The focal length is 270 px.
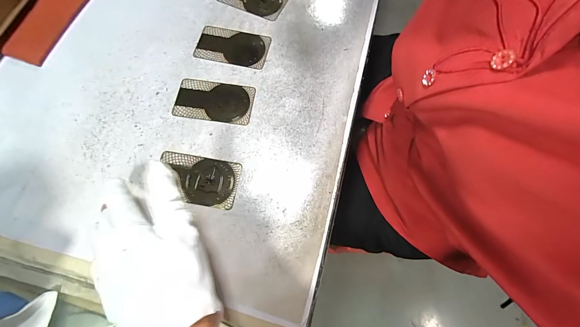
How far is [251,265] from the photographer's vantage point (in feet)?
0.815

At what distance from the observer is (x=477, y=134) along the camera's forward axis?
0.166 meters

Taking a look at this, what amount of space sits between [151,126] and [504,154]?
309mm

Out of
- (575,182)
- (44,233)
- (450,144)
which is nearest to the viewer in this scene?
(575,182)

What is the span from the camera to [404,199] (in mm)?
365

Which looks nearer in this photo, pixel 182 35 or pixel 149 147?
pixel 149 147

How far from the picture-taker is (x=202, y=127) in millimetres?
295

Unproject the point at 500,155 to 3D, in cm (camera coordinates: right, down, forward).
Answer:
(11.8, -0.4, 15.3)

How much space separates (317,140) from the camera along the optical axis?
28.9cm

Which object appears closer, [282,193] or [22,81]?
[282,193]

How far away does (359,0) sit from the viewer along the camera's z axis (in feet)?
1.144

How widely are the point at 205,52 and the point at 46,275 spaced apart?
27.7 centimetres

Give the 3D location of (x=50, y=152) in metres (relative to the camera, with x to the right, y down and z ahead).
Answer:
(-0.255, -0.012, 0.290)

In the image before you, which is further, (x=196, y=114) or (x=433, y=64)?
(x=196, y=114)

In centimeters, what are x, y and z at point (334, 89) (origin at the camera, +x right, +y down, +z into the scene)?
(5.1, -8.4, 30.9)

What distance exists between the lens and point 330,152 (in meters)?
0.284

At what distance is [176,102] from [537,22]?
0.999 ft

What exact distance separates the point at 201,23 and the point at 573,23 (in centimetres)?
34.5

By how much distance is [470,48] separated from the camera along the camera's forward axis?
0.577ft

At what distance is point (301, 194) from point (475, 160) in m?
0.148

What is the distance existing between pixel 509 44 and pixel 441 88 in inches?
1.63

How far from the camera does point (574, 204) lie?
12.0 centimetres

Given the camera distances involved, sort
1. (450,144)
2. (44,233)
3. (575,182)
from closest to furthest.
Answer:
(575,182)
(450,144)
(44,233)
